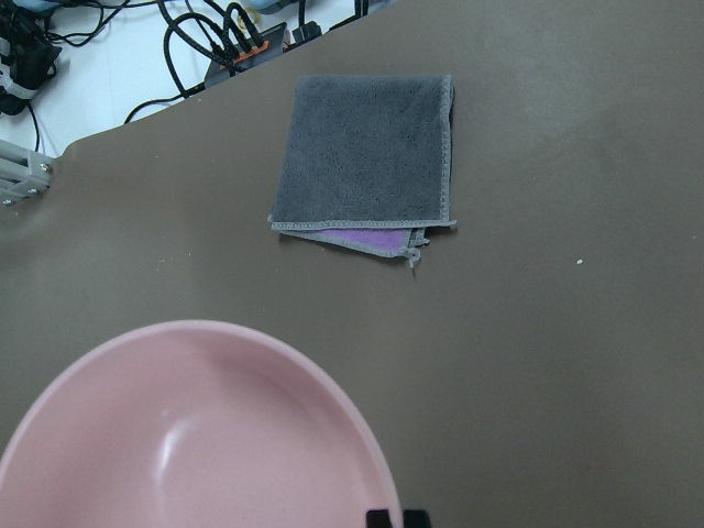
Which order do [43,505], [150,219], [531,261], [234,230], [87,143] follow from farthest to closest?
[87,143] → [150,219] → [234,230] → [531,261] → [43,505]

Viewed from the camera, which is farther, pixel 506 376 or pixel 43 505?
pixel 506 376

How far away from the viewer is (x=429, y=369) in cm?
33.2

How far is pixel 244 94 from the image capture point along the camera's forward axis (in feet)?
1.377

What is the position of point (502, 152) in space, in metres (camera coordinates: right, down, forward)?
(0.099, -0.073, 0.338)

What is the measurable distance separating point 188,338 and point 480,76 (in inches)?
10.72

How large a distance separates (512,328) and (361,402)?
0.366 ft

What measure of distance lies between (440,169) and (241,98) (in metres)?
0.184

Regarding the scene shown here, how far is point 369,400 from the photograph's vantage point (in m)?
0.344

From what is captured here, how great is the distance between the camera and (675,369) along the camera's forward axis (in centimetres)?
28.2

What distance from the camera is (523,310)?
31.7 cm

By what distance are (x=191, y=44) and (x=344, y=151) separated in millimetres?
164

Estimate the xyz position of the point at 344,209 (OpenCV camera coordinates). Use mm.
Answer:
(-6, -38, 362)

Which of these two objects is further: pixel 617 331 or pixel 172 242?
pixel 172 242

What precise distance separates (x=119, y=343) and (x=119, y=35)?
0.589m

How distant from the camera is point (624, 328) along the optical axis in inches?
11.61

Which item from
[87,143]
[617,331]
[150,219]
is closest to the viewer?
[617,331]

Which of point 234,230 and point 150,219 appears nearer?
point 234,230

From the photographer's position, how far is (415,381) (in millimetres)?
334

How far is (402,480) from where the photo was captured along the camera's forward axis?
32.8cm

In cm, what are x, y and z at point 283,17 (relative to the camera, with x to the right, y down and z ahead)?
(-7.3, -25.4, 52.6)

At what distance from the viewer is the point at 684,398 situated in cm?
27.9

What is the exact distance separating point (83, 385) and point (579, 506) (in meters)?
0.268
